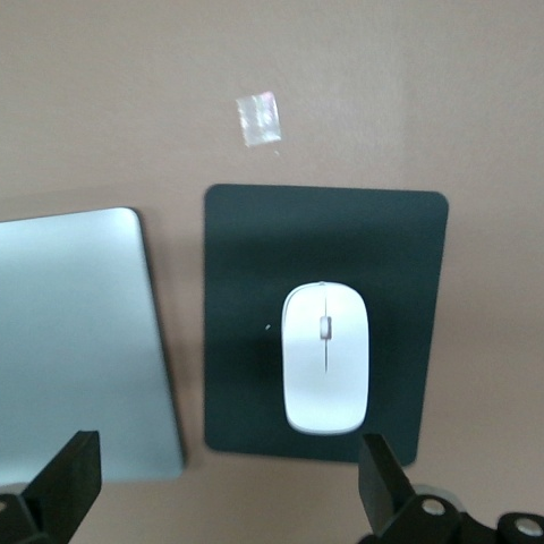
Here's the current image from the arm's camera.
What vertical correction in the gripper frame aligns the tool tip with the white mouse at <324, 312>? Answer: Move the gripper 1.1 in up.
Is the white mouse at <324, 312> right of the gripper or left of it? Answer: Should be right.
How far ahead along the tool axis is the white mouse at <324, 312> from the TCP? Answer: 5.2 in ahead.
